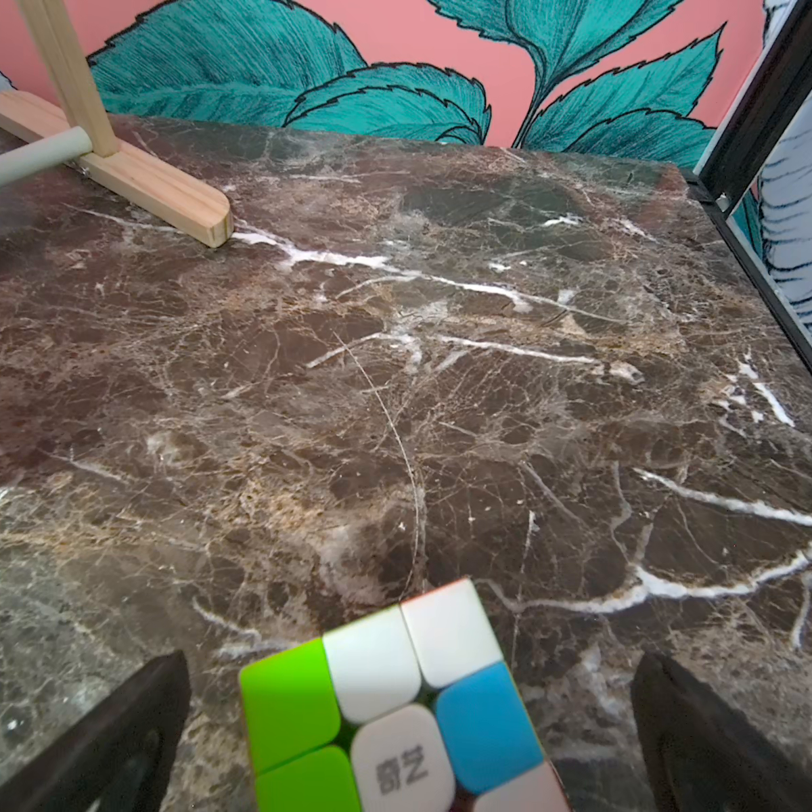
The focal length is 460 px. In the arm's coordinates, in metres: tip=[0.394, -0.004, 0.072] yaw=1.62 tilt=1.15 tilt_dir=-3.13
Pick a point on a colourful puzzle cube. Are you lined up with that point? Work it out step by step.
Colourful puzzle cube: pixel (397, 708)
Where the gripper would land if lowered straight down: (408, 679)
Error right in the image ≈ -0.001 m
Error up in the image ≈ -0.005 m
Image right, in the arm's axes = (cos(yaw), sin(yaw)) = (cos(1.62), sin(1.62)) = (-0.049, 0.999)
Image up, in the arm's axes = (-sin(yaw), cos(yaw)) = (-0.999, -0.049)
Move = error right × image right + error up × image up = -0.001 × (-0.049, 0.999) + (-0.005) × (-0.999, -0.049) = (0.005, -0.001) m
Goal = tip + move = (0.394, -0.004) + (0.005, -0.001) = (0.399, -0.005) m
Length of the move = √(0.005² + (-0.001)²) = 0.005 m
Lined up (within 0.02 m)? 0.005 < 0.02, so yes
